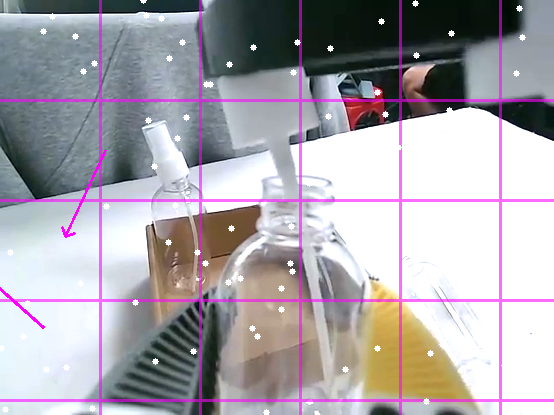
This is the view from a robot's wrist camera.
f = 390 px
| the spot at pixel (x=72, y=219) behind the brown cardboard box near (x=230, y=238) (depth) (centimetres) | 7.8 |
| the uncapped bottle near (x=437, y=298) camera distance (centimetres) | 38.4 |
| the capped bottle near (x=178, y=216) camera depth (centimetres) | 32.0 |
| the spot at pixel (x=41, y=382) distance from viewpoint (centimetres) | 30.6 |
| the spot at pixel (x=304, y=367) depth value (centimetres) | 10.1 |
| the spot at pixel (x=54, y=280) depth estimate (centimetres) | 39.8 |
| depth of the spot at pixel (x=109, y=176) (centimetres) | 54.6 |
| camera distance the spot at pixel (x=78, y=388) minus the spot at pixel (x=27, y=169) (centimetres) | -20.0 |
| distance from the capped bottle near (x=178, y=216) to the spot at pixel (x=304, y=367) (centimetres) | 23.9 |
